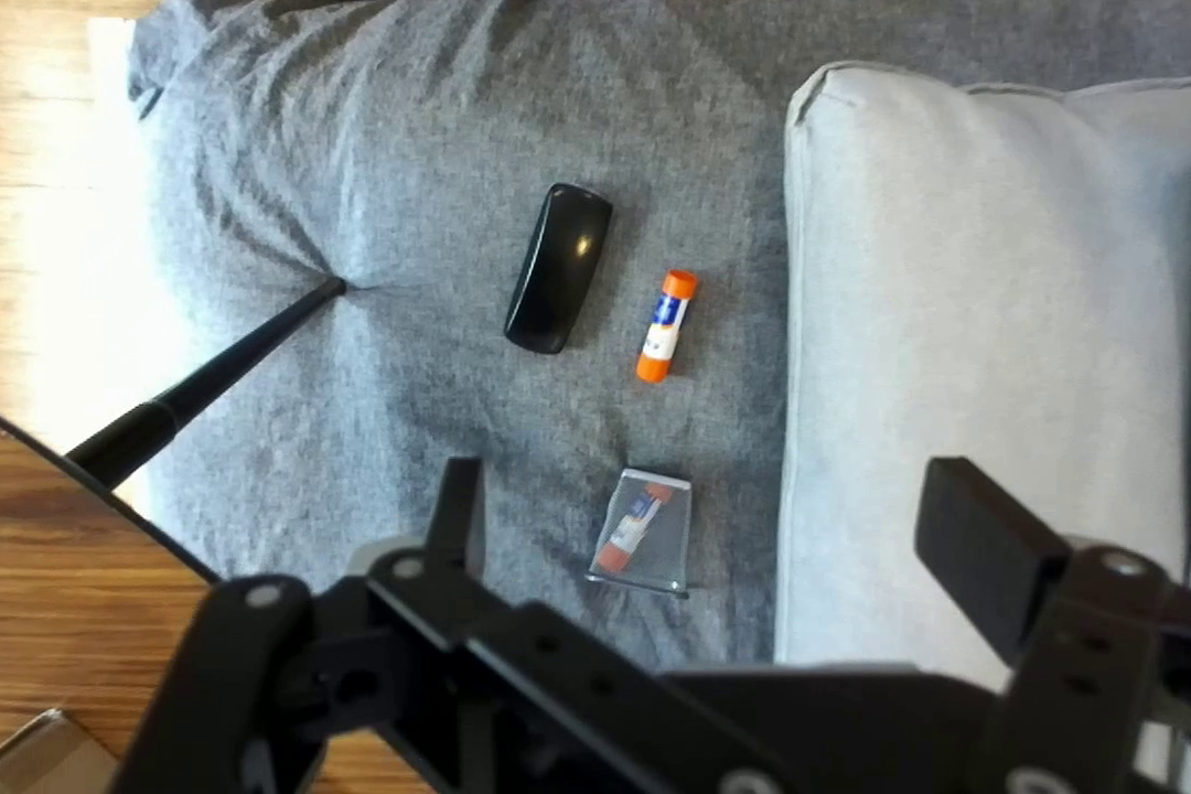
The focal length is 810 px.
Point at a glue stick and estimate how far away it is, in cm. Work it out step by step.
Position in the image: (679, 285)
Opposite edges: (647, 380), (684, 270)
Apparent size = sqrt((684 - 647)^2 + (380 - 270)^2) = 116 px
True size: about 10.7 cm
Distance = focal length * true size / apparent size = 810 * 10.7 / 116 = 74.7 cm
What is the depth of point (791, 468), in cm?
64.9
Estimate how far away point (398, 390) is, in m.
0.812
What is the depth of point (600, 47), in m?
0.750
